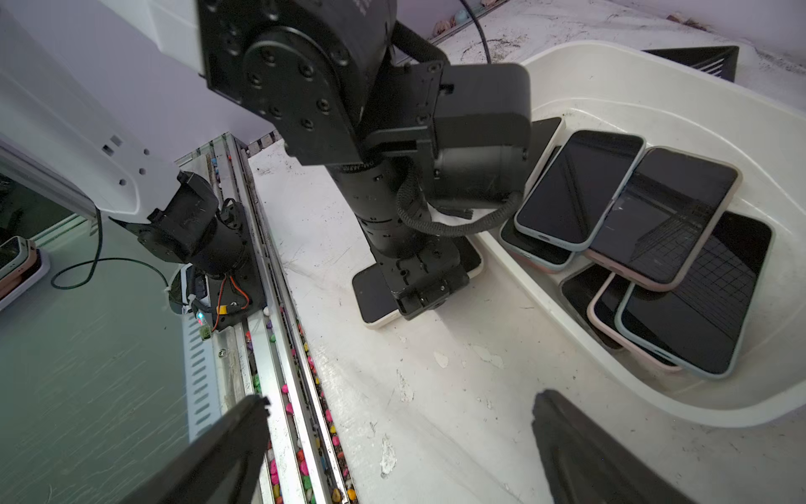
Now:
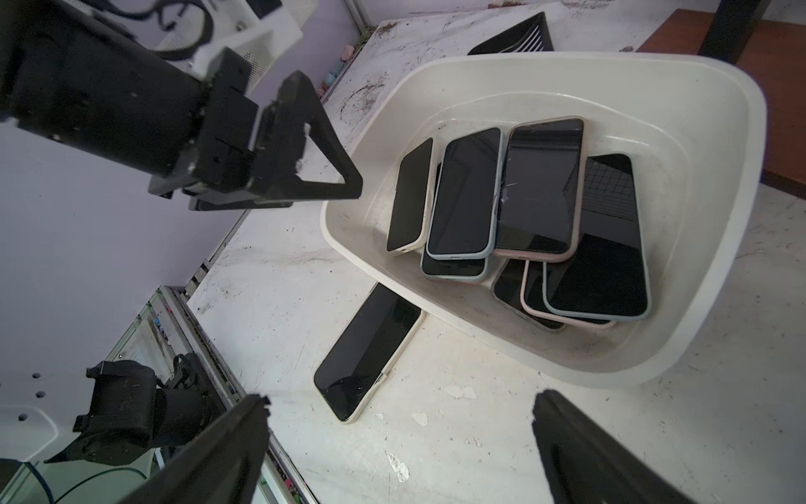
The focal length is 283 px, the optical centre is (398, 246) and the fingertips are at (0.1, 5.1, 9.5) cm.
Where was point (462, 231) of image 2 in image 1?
[559, 218]
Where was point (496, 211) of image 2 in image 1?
[606, 215]
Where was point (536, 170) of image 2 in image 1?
[665, 197]
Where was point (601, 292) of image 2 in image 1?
[683, 336]
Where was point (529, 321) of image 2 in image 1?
[587, 329]
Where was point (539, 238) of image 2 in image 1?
[641, 260]
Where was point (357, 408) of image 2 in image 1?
[385, 321]
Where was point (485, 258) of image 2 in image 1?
[572, 251]
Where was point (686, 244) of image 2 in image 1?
[788, 338]
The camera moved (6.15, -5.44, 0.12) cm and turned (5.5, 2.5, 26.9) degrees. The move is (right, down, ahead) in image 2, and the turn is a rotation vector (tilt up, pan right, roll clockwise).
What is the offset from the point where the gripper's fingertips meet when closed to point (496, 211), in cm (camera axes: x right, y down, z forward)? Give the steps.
In image 1: (606, 215)
Lens distortion: small
Corrected for the turn = (606, 215) rotated by (-5.5, -2.5, -26.9) degrees = (556, 158)
Disparity in x = 556 - 496 = 60 px
Pixels from centre = 556 - 398 = 158 px
Depth = (focal length · move right - pixels from centre · move ahead) / disparity = (283 · 6.15 - 158 · 0.12) / 60 = (1740.45 - 18.96) / 60 = 1721.49 / 60 = 28.7 cm
Right of the camera ≈ 10.0 cm
Down from the camera ≈ -3.3 cm
Offset = (right, down, depth) - fingertips = (10.0, -3.3, 28.7) - (0.1, 5.1, 9.5) = (9.9, -8.4, 19.2) cm
Would the fingertips close on that exact spot? no
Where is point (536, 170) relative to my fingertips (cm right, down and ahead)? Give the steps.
In image 1: (665, 197)
Lens distortion: small
Corrected for the turn = (665, 197) rotated by (-5.5, -2.5, -26.9) degrees = (594, 120)
Disparity in x = 594 - 536 = 58 px
Pixels from centre = 594 - 398 = 196 px
Depth = (focal length · move right - pixels from centre · move ahead) / disparity = (283 · 6.15 - 196 · 0.12) / 58 = (1740.45 - 23.52) / 58 = 1716.93 / 58 = 29.6 cm
Right of the camera ≈ 14.5 cm
Down from the camera ≈ -7.4 cm
Offset = (right, down, depth) - fingertips = (14.5, -7.4, 29.6) - (0.1, 5.1, 9.5) = (14.4, -12.5, 20.1) cm
Would the fingertips close on that exact spot? no
